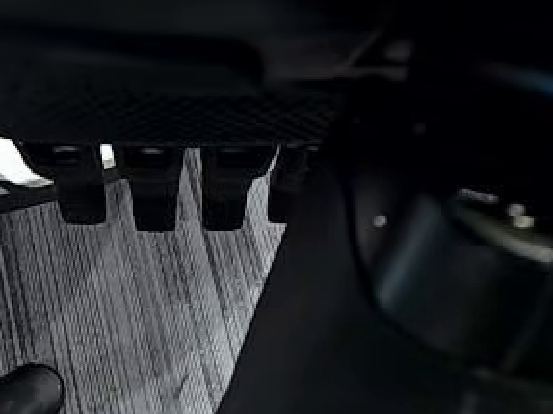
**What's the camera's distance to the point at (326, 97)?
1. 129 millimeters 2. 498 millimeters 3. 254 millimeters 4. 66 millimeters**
4

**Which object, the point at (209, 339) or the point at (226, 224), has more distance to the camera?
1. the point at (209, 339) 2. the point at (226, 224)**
1

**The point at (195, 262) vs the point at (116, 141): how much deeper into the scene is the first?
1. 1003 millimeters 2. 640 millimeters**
2

